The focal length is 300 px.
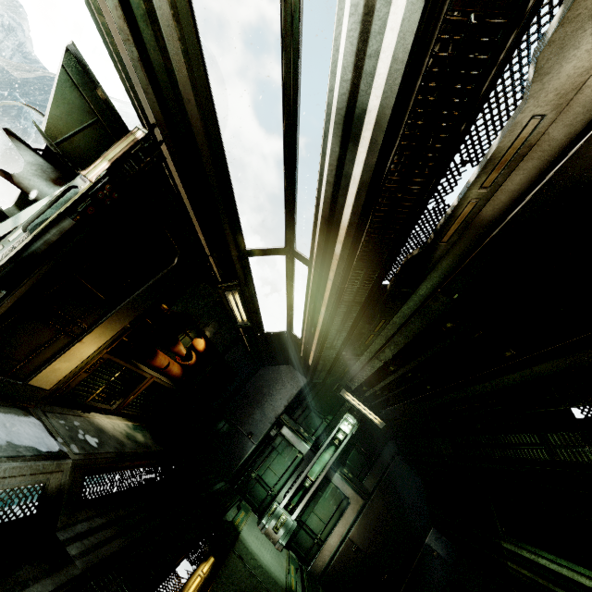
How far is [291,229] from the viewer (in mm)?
4004

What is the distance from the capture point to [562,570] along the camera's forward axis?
452 cm

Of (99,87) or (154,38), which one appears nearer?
(154,38)

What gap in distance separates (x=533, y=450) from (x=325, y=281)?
3.71 meters

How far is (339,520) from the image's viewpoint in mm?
8766

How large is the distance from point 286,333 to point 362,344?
212 centimetres

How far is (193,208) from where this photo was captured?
3.53m

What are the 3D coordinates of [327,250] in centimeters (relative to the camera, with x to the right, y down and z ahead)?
(41, -58, 376)

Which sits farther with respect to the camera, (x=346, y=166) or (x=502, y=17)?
(x=346, y=166)

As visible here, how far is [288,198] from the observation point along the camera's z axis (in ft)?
11.5

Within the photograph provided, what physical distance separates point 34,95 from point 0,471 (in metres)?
68.2

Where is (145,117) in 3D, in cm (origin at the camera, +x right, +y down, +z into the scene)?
(-129, -153, 254)

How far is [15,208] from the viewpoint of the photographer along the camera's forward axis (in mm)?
2703

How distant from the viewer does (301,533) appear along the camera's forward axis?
28.3 feet

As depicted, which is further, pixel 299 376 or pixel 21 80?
pixel 21 80

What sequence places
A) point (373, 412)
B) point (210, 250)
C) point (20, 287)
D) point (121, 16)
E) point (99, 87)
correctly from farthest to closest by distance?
point (373, 412) → point (210, 250) → point (99, 87) → point (20, 287) → point (121, 16)

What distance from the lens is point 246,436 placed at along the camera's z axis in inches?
383

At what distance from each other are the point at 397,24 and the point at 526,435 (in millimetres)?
5041

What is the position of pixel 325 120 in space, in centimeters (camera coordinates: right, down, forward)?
(24, -144, 243)

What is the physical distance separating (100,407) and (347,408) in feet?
25.1

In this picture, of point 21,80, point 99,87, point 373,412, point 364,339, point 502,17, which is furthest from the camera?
point 21,80

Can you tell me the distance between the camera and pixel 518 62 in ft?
5.84

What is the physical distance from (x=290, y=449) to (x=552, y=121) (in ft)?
32.7
